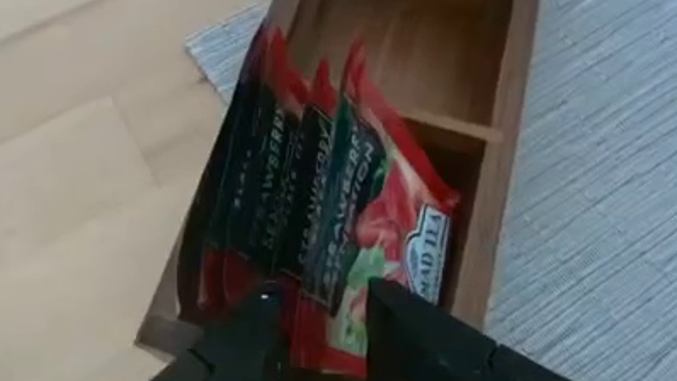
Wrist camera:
Question: I'd like the distance from the camera to the surface at x=669, y=50.
Answer: ~22.9 cm.

Question: Need depth of the surface at x=487, y=46 from the camera.
Answer: ~21.1 cm.

Question: Distance, the surface at x=31, y=167 to the surface at x=563, y=266?
Answer: ~18.4 cm.

Question: In three-dimensional space, how far apart are the surface at x=206, y=339 and the surface at x=669, y=50?
Answer: ~22.3 cm.

Question: So how far away from us is the surface at x=563, y=266 in this picture?
Answer: ~18.9 cm.

